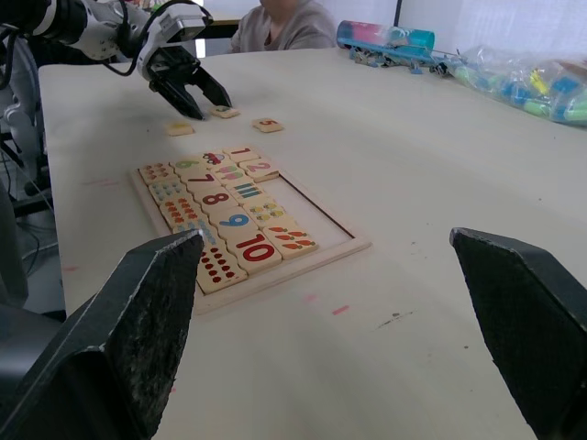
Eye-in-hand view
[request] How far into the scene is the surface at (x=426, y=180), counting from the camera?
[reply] The camera is 13.2 inches from the surface at (x=426, y=180).
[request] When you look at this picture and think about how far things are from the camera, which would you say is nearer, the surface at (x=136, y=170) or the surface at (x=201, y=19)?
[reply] The surface at (x=136, y=170) is closer.
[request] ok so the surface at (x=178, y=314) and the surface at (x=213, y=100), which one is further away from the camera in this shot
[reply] It would be the surface at (x=213, y=100).
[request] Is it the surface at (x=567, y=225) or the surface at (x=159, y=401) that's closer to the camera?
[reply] That would be the surface at (x=159, y=401).
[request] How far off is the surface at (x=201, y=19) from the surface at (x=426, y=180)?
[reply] About 12.6 inches apart.
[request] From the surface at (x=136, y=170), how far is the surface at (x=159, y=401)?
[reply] Looks like 12.0 inches.
